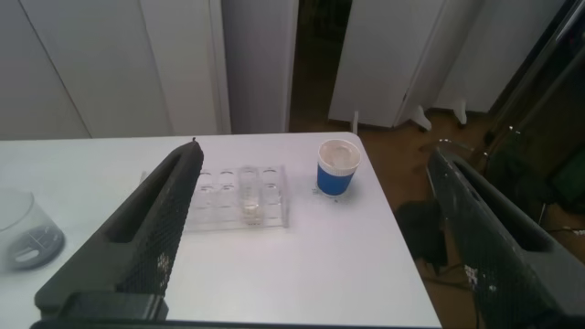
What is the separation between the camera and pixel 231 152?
630mm

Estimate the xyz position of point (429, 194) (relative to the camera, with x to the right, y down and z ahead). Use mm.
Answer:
(706, 134, 1503)

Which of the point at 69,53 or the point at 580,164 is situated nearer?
the point at 69,53

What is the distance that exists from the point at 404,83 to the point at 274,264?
1.42 m

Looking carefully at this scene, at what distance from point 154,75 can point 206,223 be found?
1025mm

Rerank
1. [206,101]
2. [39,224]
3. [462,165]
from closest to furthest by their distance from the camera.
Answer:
[462,165]
[39,224]
[206,101]

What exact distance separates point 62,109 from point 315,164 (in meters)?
1.32

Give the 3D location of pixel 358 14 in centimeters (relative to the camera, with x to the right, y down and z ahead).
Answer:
(31.5, -70.6, 135.5)

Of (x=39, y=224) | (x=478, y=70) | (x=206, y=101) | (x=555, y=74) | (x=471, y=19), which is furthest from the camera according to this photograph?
(x=478, y=70)

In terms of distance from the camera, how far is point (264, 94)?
1315 mm

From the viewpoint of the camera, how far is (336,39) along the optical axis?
8.737 feet

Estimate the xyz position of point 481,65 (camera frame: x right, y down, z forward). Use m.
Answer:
(1.124, -0.603, 1.728)

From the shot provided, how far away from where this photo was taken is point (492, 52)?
65.54 inches

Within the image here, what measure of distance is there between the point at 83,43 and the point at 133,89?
0.24 meters

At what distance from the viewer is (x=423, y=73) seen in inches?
61.44

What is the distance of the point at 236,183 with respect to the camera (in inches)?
19.97

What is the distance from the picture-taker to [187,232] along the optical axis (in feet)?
1.61

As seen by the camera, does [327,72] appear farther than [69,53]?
Yes

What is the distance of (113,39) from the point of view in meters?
1.16

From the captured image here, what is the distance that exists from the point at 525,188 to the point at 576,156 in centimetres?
29.9

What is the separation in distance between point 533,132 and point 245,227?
1626mm

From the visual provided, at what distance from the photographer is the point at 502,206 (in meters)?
0.09

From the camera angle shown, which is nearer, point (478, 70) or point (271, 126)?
point (271, 126)
